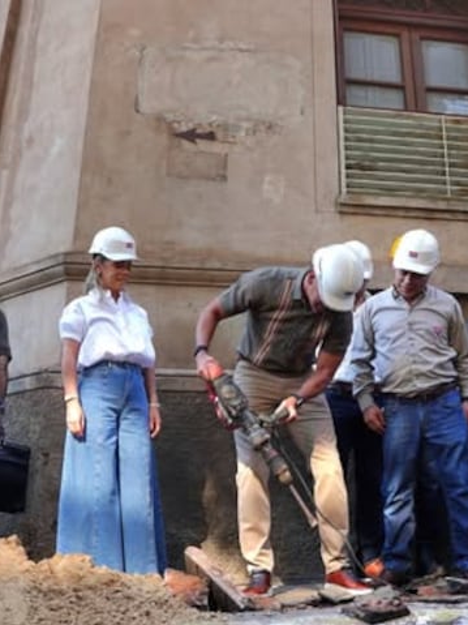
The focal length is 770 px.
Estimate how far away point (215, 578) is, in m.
3.406
